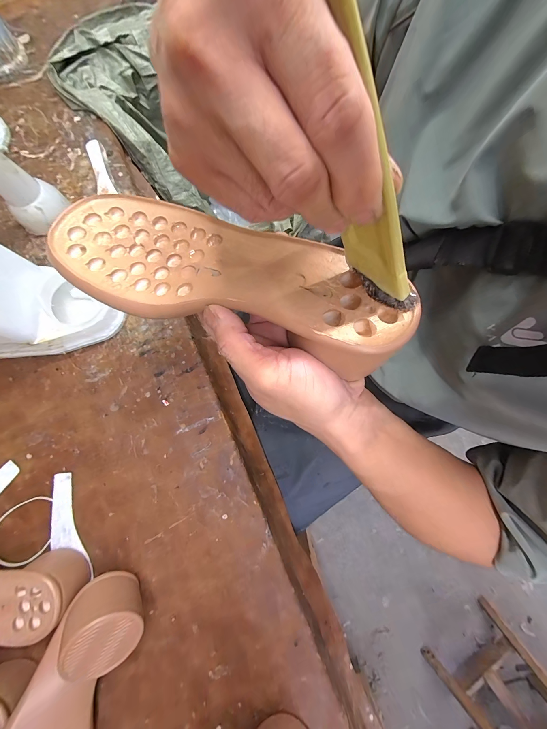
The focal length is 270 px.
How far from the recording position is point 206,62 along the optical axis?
7.6 cm

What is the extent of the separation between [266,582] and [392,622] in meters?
0.966

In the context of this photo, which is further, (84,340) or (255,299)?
(84,340)

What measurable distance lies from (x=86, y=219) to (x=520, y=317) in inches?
12.27

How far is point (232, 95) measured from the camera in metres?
0.080

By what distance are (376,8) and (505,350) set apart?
255 millimetres

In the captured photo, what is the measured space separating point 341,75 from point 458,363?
223 mm

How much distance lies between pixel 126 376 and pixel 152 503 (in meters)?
0.163

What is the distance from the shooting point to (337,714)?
0.296 m

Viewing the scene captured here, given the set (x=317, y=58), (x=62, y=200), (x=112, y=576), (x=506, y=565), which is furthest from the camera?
(x=62, y=200)

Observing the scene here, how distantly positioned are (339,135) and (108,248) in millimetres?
184

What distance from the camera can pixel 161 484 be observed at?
0.334m

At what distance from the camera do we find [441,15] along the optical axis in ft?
0.528

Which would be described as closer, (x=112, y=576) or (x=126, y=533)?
(x=112, y=576)

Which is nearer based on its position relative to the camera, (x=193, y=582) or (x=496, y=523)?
(x=496, y=523)

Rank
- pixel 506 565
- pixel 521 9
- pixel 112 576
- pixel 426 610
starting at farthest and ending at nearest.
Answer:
pixel 426 610
pixel 112 576
pixel 506 565
pixel 521 9

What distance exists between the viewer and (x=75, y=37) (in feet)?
1.341

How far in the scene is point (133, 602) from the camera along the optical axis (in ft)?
0.889

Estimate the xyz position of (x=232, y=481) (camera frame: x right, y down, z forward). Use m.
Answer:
(-0.051, 0.147, 0.335)

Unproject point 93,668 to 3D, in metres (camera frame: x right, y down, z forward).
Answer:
(-0.171, 0.290, 0.256)

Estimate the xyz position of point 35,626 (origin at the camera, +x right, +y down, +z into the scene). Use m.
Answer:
(-0.236, 0.260, 0.265)

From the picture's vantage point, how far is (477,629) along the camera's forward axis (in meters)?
0.921

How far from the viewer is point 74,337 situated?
339 millimetres
